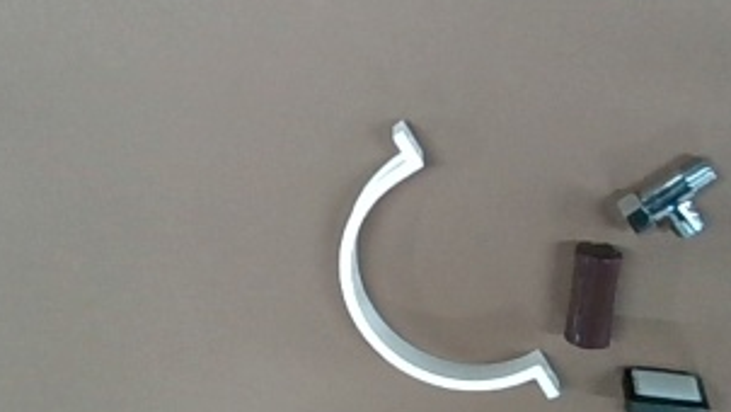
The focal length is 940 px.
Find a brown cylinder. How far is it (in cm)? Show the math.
Pixel: (594, 287)
Endpoints: (585, 348), (599, 242)
Apparent span = √((599 − 585)² + (348 − 242)²) = 107 px
Physical span ≈ 6.6 cm
Depth = focal length × physical span ÷ apparent span = 940 × 6.6 ÷ 107 = 58.0 cm
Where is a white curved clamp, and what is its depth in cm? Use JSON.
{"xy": [453, 376], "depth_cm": 60.6}
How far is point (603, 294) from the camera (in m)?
0.570
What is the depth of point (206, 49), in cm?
58.6
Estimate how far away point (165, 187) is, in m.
0.612
